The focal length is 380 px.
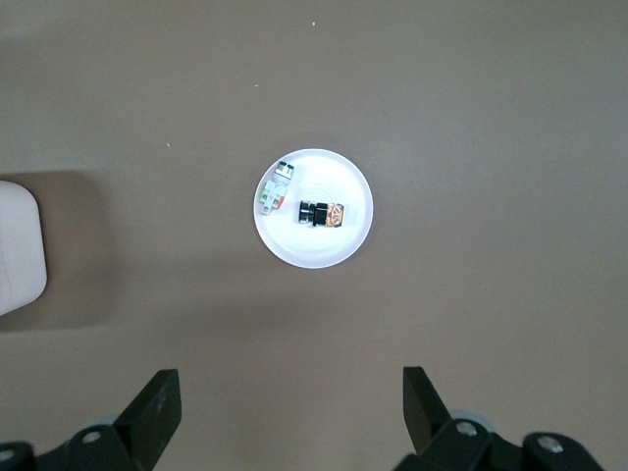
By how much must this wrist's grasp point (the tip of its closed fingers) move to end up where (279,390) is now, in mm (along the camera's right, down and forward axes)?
(-51, 194, 464)

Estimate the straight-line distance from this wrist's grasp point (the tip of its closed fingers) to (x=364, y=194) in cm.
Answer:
45.6

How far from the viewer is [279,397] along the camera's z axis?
629 millimetres

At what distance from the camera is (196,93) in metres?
0.594

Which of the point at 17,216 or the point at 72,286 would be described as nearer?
the point at 17,216

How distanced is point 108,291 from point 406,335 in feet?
1.622

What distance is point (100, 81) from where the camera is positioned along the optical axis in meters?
0.596

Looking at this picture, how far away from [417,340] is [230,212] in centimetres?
36.7

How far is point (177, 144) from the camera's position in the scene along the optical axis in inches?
23.66

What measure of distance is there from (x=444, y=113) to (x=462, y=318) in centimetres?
32.8

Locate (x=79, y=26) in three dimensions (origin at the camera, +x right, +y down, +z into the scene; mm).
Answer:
(-371, -332, 591)

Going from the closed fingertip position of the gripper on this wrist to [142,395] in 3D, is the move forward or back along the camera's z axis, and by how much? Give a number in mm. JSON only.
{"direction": "back", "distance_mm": 36}

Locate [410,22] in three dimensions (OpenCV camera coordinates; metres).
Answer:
(0.145, -0.331, 0.580)

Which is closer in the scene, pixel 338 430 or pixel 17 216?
pixel 17 216

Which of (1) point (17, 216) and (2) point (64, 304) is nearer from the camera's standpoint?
(1) point (17, 216)

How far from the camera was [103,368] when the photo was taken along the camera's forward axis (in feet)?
2.072

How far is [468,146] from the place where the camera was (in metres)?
0.593

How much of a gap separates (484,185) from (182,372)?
577mm

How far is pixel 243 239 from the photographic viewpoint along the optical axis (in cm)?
61.1

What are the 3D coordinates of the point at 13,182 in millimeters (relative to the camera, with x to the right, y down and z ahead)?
(-492, -89, 610)

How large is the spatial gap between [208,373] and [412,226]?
41.3 centimetres

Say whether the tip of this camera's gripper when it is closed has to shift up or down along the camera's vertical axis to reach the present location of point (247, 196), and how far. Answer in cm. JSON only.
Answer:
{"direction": "up", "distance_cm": 12.4}

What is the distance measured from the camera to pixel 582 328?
61.0 cm

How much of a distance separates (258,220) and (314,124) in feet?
0.572

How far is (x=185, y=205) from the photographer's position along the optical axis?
608 mm
